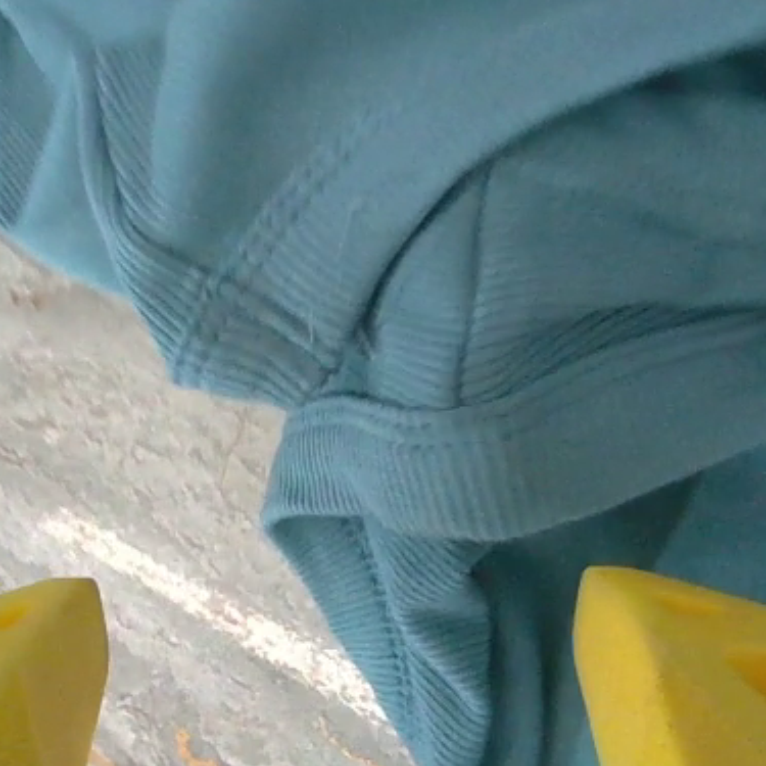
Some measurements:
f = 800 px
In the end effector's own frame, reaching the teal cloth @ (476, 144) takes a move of 1.7 centimeters to the right, 4.8 centimeters up and 2.8 centimeters forward.
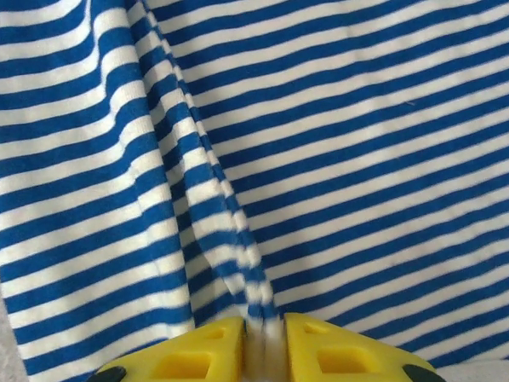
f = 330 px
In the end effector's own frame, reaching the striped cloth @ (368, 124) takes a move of 3.4 centimeters to the right, 5.0 centimeters up and 3.9 centimeters forward.
